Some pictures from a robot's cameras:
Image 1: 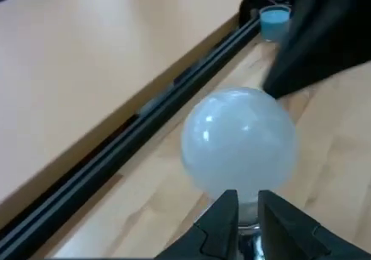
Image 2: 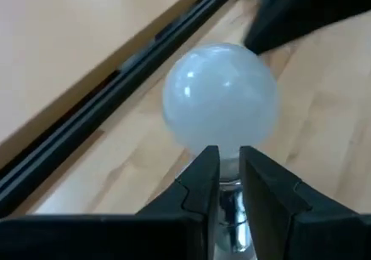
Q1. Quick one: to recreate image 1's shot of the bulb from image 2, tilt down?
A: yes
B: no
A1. B: no

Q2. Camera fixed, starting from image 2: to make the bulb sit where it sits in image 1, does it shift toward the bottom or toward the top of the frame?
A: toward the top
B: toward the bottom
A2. B: toward the bottom

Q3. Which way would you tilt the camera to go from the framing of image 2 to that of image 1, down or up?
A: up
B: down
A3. A: up

